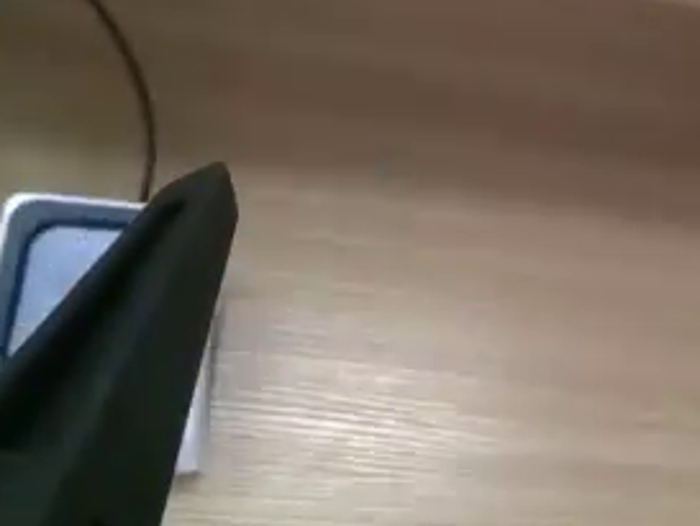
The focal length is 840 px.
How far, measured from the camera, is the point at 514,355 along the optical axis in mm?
464

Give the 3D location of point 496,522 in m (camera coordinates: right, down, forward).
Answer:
(0.075, 0.131, 0.424)

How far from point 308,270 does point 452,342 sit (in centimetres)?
8.8

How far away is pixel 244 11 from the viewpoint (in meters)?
0.548

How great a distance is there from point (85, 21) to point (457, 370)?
0.305 metres

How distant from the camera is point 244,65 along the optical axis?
0.529m

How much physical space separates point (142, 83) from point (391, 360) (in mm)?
220

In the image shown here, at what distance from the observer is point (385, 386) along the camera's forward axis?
1.473 ft

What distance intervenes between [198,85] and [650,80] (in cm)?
30.7

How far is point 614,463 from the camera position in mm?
444

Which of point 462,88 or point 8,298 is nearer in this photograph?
point 8,298

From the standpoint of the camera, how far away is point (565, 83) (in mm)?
557

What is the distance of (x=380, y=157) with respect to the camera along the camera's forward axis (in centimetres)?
51.1

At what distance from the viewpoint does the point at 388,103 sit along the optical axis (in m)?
0.530

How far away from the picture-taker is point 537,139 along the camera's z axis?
533 millimetres

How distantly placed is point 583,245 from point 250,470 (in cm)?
23.3

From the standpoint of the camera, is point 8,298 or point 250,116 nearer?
point 8,298

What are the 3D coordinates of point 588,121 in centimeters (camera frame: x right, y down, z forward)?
(16.1, -9.5, 54.5)

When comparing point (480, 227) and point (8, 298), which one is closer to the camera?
point (8, 298)

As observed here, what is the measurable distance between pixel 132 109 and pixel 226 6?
9.7 centimetres

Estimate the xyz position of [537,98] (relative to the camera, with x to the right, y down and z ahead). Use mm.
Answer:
(126, -111, 548)
